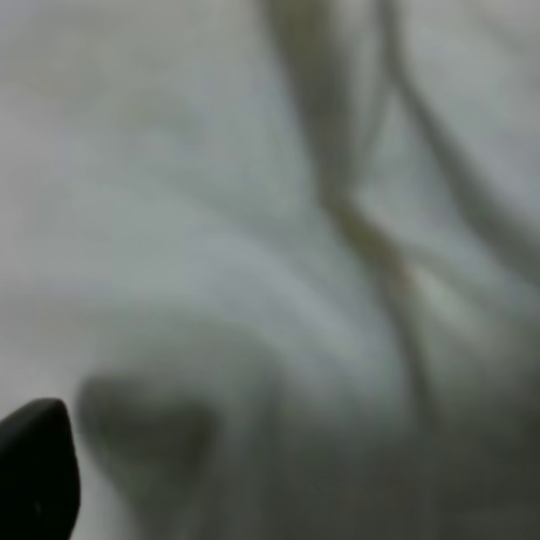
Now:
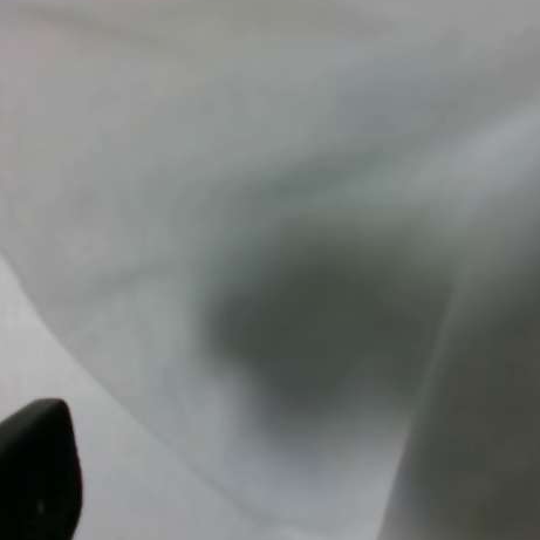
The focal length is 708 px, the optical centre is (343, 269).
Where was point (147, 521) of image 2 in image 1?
out of view
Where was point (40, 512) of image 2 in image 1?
on the gripper
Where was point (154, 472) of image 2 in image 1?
out of view
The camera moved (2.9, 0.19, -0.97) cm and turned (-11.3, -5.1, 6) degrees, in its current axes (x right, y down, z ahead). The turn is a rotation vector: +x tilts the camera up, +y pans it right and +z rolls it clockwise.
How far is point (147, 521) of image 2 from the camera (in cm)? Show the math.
In image 1: out of view, so can't triangulate
Depth by eye ≈ 21.5 cm
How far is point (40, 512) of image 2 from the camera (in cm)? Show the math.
In image 1: it moves with the camera, so can't triangulate
Depth by eye ≈ 11.0 cm
